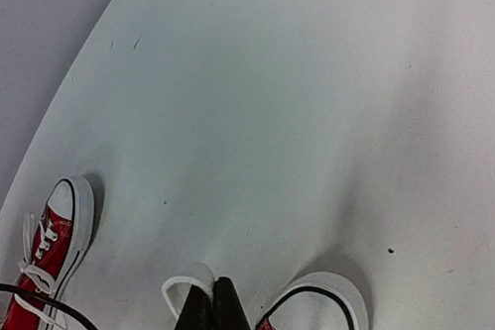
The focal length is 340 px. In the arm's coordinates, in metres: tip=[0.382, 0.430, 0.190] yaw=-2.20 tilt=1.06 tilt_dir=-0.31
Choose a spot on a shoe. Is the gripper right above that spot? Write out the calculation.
Shoe: at (316, 317)
Spot straight below the gripper: (322, 285)
Error right in the picture ≈ -0.006 m
Error up in the picture ≈ -0.023 m
Picture right, in the arm's axes = (cos(yaw), sin(yaw)) = (cos(-2.20), sin(-2.20)) = (-0.589, -0.808)
Picture up, in the arm's axes = (-sin(yaw), cos(yaw)) = (0.808, -0.589)
Move = error right × picture right + error up × picture up = -0.006 × (-0.589, -0.808) + (-0.023) × (0.808, -0.589) = (-0.015, 0.018) m
Goal = tip + move = (0.382, 0.430) + (-0.015, 0.018) = (0.367, 0.448) m
Length of the move = √((-0.015)² + 0.018²) = 0.023 m
Lined up (within 0.02 m)? 0.023 ≥ 0.02, so no
